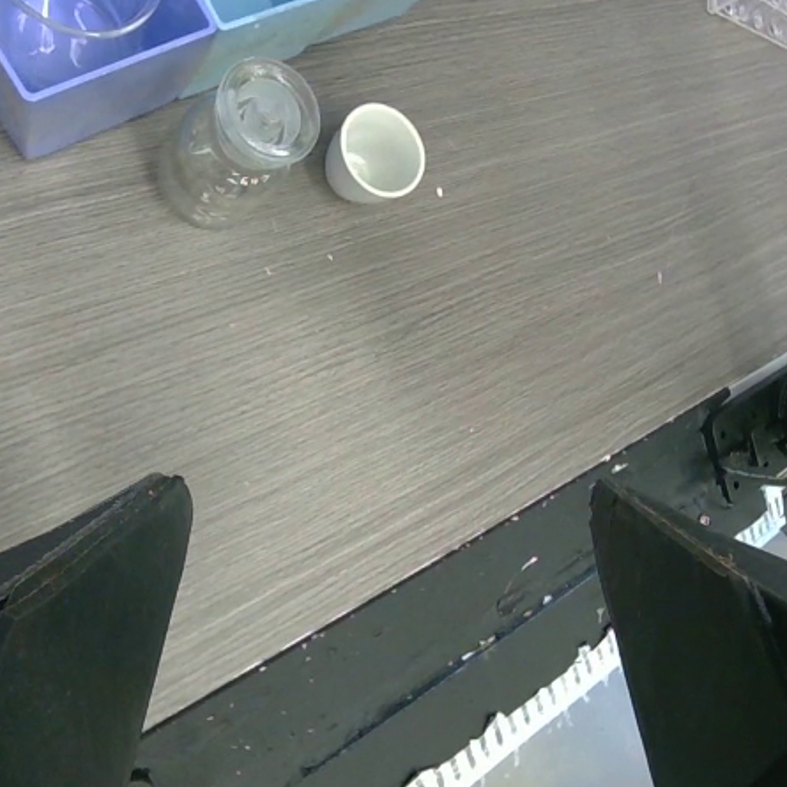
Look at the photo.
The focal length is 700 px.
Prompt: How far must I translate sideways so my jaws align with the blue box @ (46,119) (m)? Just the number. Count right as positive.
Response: -0.124

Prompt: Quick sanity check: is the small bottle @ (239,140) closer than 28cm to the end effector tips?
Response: yes

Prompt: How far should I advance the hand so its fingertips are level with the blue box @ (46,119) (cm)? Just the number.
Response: 15.5

